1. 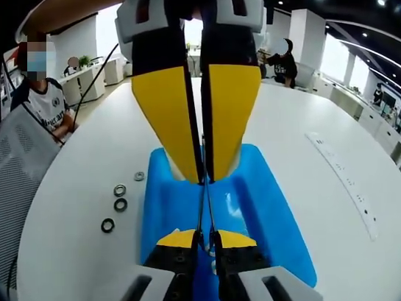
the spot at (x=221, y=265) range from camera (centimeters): 6
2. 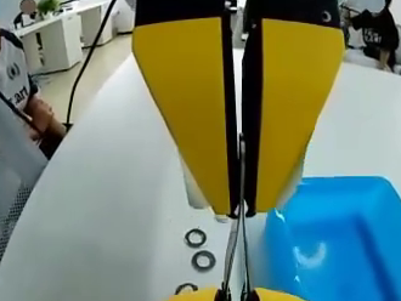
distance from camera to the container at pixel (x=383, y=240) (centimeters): 18
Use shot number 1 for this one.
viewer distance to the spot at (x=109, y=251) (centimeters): 12
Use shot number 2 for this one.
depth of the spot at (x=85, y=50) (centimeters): 364
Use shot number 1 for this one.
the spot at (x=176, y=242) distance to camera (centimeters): 8
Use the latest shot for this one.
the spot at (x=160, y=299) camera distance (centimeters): 17
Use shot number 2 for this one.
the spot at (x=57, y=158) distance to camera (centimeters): 31
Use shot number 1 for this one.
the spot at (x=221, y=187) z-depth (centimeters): 19
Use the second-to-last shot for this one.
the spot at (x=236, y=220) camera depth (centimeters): 16
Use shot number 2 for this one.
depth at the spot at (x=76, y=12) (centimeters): 287
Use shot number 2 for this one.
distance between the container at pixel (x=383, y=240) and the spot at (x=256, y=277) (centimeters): 12
